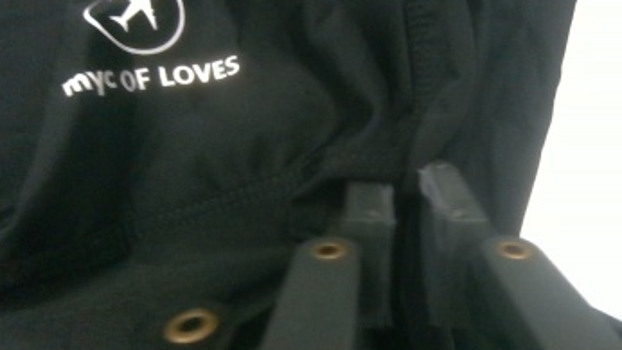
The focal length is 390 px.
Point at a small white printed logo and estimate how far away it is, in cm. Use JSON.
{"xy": [135, 15], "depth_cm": 13.9}
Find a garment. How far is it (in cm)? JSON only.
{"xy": [220, 78], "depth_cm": 14.0}
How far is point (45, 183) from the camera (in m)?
0.137
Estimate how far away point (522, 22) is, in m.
0.135
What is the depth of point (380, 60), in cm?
12.8
